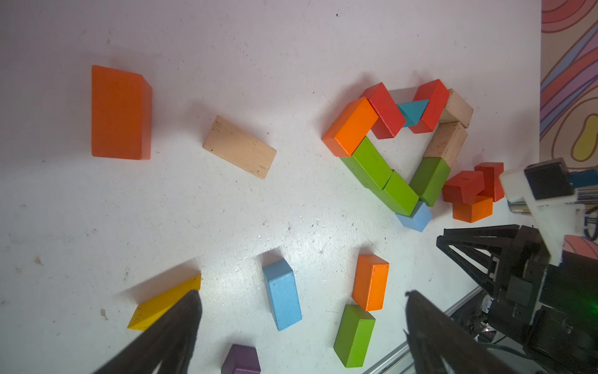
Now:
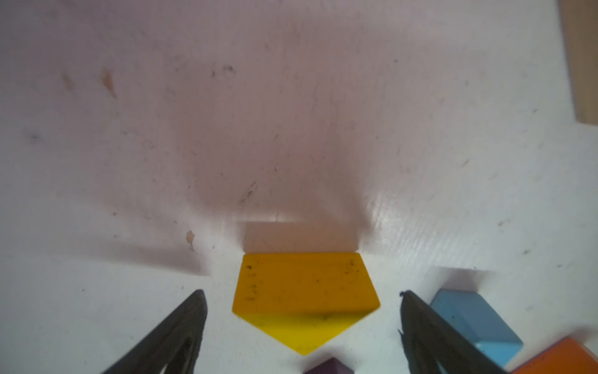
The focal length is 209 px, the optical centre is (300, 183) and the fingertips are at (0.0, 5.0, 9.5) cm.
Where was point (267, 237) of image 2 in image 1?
[147, 290]
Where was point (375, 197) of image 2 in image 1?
[192, 244]
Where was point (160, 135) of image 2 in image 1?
[70, 270]
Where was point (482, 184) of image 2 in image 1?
[239, 214]
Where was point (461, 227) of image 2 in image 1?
[245, 234]
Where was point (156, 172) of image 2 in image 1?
[72, 288]
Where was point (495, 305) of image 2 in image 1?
[297, 259]
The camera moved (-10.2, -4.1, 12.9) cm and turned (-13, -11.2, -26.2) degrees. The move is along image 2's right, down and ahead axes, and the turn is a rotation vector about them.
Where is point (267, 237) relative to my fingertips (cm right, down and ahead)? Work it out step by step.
In image 1: (147, 290)
Lens distortion: small
Without the rotation = (147, 290) rotated by (13, 11.2, 26.2) degrees = (191, 173)
Disparity in x = 191 - 267 = -76 px
Pixels from centre = 191 - 300 = -109 px
Depth = (focal length * move right - pixels from centre * move ahead) / disparity = (209 * (-10.2) - (-109) * 12.9) / (-76) = (-2131.8 - (-1406.1)) / (-76) = -725.7 / (-76) = 9.5 cm
Right of the camera = (x - centre x) * depth / focal length = (267 - 300) * 9.5 / 209 = -1.5 cm
Down from the camera = (y - centre y) * depth / focal length = (237 - 183) * 9.5 / 209 = 2.5 cm
Offset = (right, down, depth) - fingertips = (-1.5, 2.5, 9.5) - (0.0, 5.0, 9.5) = (-1.5, -2.5, 0.0) cm
If I closed now, would that point be between the fingertips? no
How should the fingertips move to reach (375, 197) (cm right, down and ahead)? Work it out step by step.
In image 1: (192, 244)
Lens distortion: small
Without the rotation = (192, 244) rotated by (13, 11.2, 26.2) degrees = (236, 154)
Disparity in x = 236 - 375 = -139 px
Pixels from centre = 236 - 300 = -64 px
Depth = (focal length * move right - pixels from centre * move ahead) / disparity = (209 * (-10.2) - (-64) * 12.9) / (-139) = (-2131.8 - (-825.6)) / (-139) = -1306.2 / (-139) = 9.4 cm
Right of the camera = (x - centre x) * depth / focal length = (375 - 300) * 9.4 / 209 = 3.4 cm
Down from the camera = (y - centre y) * depth / focal length = (197 - 183) * 9.4 / 209 = 0.6 cm
Offset = (right, down, depth) - fingertips = (3.4, 0.6, 9.4) - (0.0, 5.0, 9.5) = (3.4, -4.4, -0.1) cm
If I closed now, would that point be between the fingertips? no
